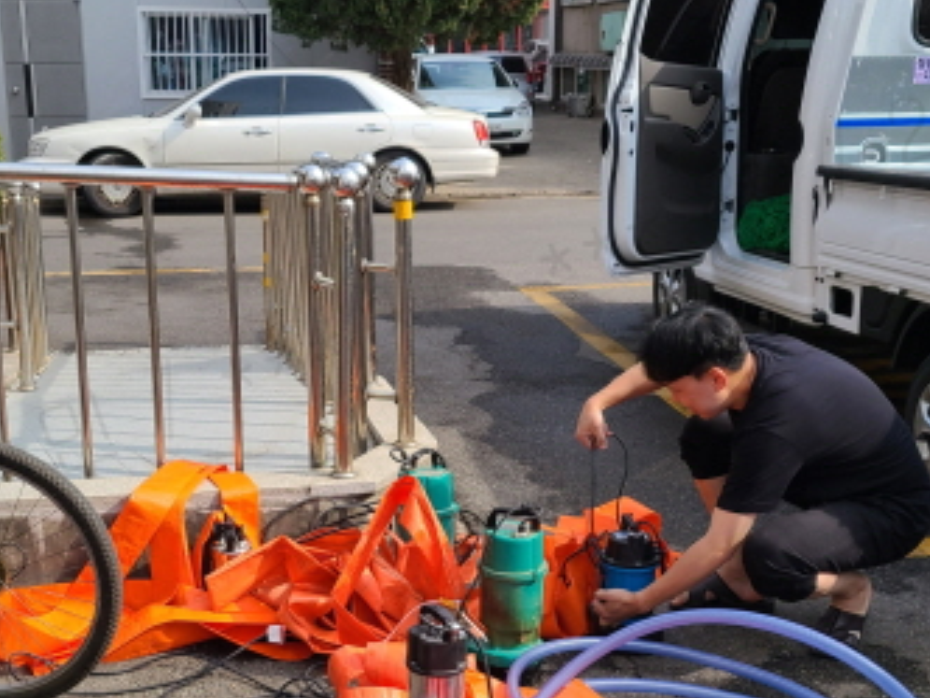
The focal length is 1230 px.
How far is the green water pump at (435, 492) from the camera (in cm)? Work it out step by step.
Opposite edges: (393, 449), (456, 539)
True span ~ 35.2 cm
Span in pixels = sqrt((456 - 393)**2 + (539 - 449)**2) = 110 px
Distance = focal length * true span / span in pixels = 1230 * 35.2 / 110 = 393.6 cm
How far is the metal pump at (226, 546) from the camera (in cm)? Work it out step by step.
Opposite edges: (205, 572), (252, 544)
True span ~ 16.8 cm
Span in pixels = sqrt((252 - 205)**2 + (572 - 544)**2) = 55 px
Distance = focal length * true span / span in pixels = 1230 * 16.8 / 55 = 375.7 cm
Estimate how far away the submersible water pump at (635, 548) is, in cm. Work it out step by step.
Opposite edges: (628, 514), (628, 590)
True span ~ 22.7 cm
Span in pixels = 590 - 514 = 76 px
Distance = focal length * true span / span in pixels = 1230 * 22.7 / 76 = 367.4 cm
